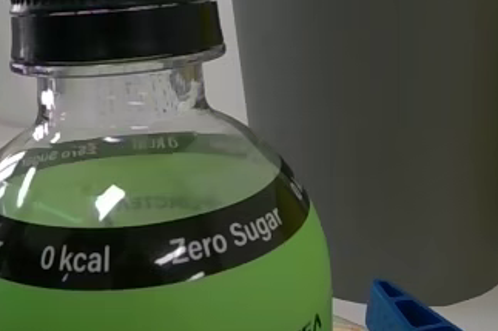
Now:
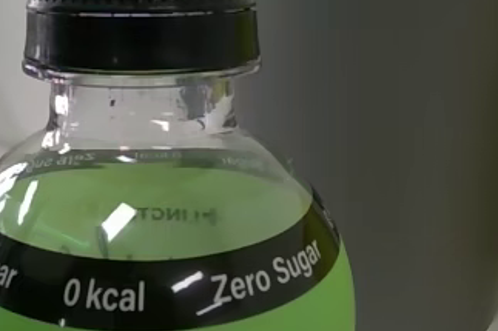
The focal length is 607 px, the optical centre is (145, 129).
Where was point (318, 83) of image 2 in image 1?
[324, 41]
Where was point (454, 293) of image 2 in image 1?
[466, 245]
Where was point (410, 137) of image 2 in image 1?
[418, 90]
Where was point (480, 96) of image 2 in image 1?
[486, 47]
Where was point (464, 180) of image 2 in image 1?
[473, 132]
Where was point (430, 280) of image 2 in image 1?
[442, 233]
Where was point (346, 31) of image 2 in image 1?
out of view
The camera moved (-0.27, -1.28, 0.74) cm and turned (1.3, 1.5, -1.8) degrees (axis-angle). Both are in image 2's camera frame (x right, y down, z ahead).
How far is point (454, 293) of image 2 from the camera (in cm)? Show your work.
Same point in image 1: (466, 245)
Lens distortion: small
Without the rotation = (466, 245) rotated by (-1.3, -1.5, 1.8) degrees = (443, 267)
Shift in y = 267 - 293 = -26 px
Pixels from centre = 267 - 129 = 138 px
Depth = (focal length * move down - pixels from centre * move ahead) / shift = (607 * (-1.28) - 138 * 0.74) / (-26) = (-776.96 - 102.12) / (-26) = -879.08 / (-26) = 33.8 cm
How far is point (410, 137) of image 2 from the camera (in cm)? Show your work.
Same point in image 1: (418, 90)
Lens distortion: small
Without the rotation = (418, 90) rotated by (-1.3, -1.5, 1.8) degrees = (400, 112)
Shift in y = 112 - 137 = -25 px
Pixels from centre = 112 - 129 = -17 px
Depth = (focal length * move down - pixels from centre * move ahead) / shift = (607 * (-1.28) - (-17) * 0.74) / (-25) = (-776.96 - (-12.58)) / (-25) = -764.38 / (-25) = 30.6 cm
